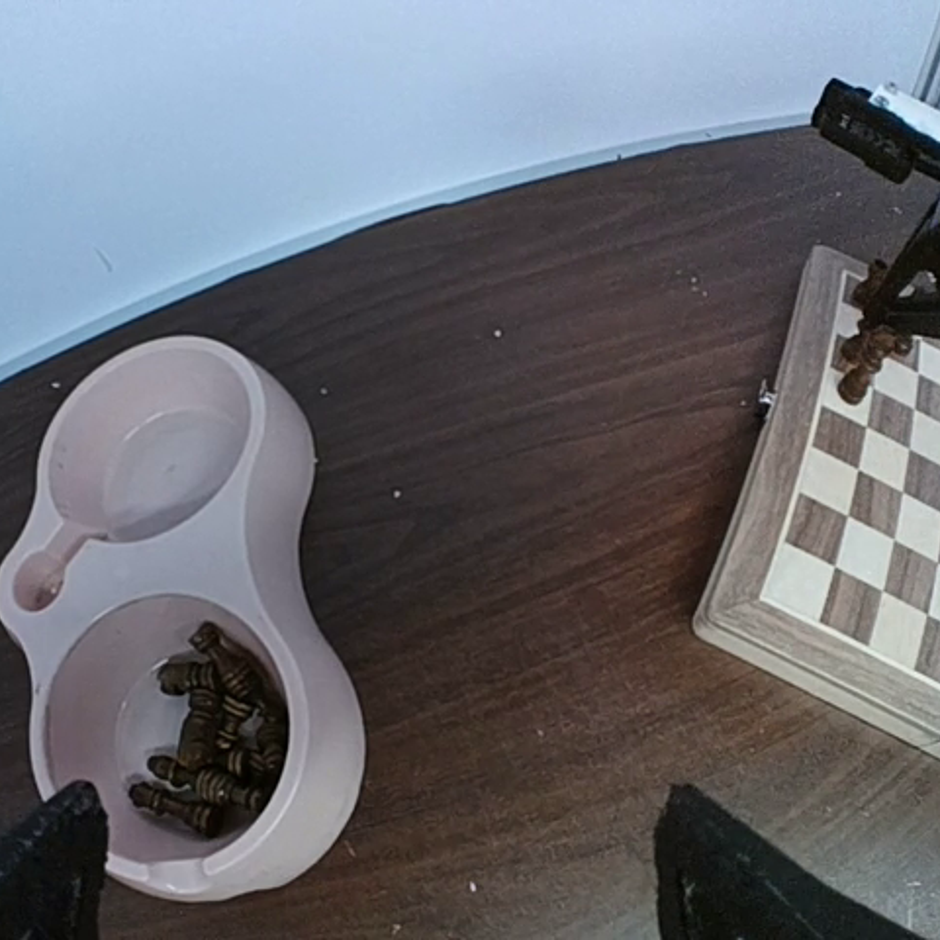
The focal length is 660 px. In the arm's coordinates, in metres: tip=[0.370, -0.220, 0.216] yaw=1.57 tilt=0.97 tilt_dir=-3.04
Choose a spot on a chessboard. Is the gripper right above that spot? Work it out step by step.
Chessboard: pixel (843, 588)
Where the gripper would land: (449, 836)
Gap right in the image ~ 0.197 m
Gap up in the image ~ 0.090 m
Image right, in the arm's axes = (cos(yaw), sin(yaw)) = (cos(1.57), sin(1.57)) = (0.001, 1.000)
Image up, in the arm's axes = (-sin(yaw), cos(yaw)) = (-1.000, 0.001)
Move = gap right * image right + gap up * image up = 0.197 * (0.001, 1.000) + 0.090 * (-1.000, 0.001) = (-0.090, 0.197) m
Goal = tip + move = (0.370, -0.220) + (-0.090, 0.197) = (0.280, -0.023) m
Length of the move = sqrt((-0.090)**2 + 0.197**2) = 0.217 m
Lined up (within 0.02 m)? 0.217 >= 0.02, so no
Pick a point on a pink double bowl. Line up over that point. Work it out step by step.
Pink double bowl: pixel (177, 455)
Where the gripper would land: (449, 836)
Gap right in the image ~ -0.150 m
Gap up in the image ~ 0.205 m
Image right, in the arm's axes = (cos(yaw), sin(yaw)) = (cos(1.57), sin(1.57)) = (0.001, 1.000)
Image up, in the arm's axes = (-sin(yaw), cos(yaw)) = (-1.000, 0.001)
Move = gap right * image right + gap up * image up = -0.150 * (0.001, 1.000) + 0.205 * (-1.000, 0.001) = (-0.205, -0.150) m
Goal = tip + move = (0.370, -0.220) + (-0.205, -0.150) = (0.165, -0.370) m
Length of the move = sqrt((-0.205)**2 + (-0.150)**2) = 0.254 m
Lined up to begin with (within 0.02 m)? 0.254 >= 0.02, so no
